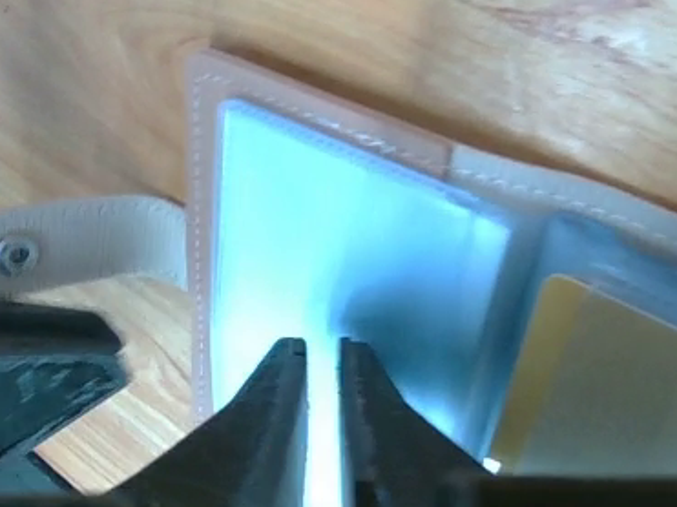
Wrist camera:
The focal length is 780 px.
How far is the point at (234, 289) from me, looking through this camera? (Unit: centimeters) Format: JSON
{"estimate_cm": 16.4}
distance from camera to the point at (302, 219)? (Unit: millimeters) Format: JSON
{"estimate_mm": 145}
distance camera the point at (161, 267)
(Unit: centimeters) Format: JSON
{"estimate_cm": 18.6}
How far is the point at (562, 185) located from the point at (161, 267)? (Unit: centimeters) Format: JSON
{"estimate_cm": 10.3}
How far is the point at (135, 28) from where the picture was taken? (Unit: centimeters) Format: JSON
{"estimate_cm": 16.8}
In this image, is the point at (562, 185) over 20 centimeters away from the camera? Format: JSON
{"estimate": false}
